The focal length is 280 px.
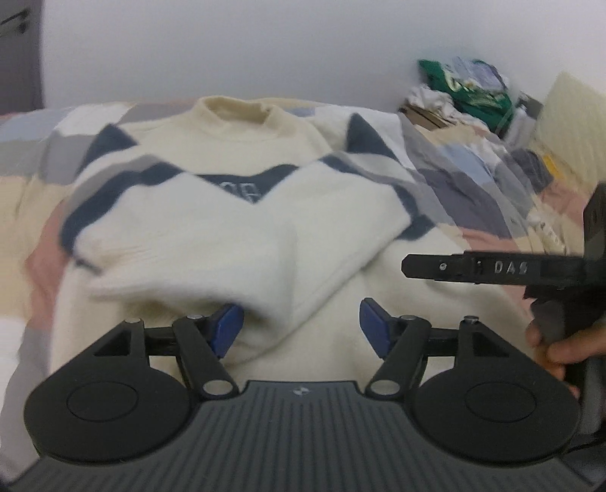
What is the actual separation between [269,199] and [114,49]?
106.1 centimetres

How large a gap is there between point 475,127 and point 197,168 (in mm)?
920

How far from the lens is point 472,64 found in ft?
3.057

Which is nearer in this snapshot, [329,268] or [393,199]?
[329,268]

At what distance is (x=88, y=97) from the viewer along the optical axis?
0.812 metres

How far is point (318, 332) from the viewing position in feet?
0.688

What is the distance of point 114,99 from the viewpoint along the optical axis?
34.03 inches

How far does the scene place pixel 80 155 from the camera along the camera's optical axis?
0.334 meters

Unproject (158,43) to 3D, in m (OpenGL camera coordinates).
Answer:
(-0.555, 0.699, -0.771)

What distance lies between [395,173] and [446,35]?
108.5 centimetres

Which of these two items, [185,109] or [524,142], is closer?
[185,109]

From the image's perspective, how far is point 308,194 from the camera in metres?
0.309

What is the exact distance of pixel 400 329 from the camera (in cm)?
9.8

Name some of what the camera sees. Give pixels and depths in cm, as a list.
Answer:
- patchwork bedspread (473, 189): 49.1 cm
- cream sweater (242, 151): 40.2 cm

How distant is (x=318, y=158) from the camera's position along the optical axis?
0.390 meters

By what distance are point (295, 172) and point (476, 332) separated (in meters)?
0.295

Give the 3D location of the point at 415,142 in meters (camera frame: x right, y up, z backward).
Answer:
(0.232, 0.182, -0.536)
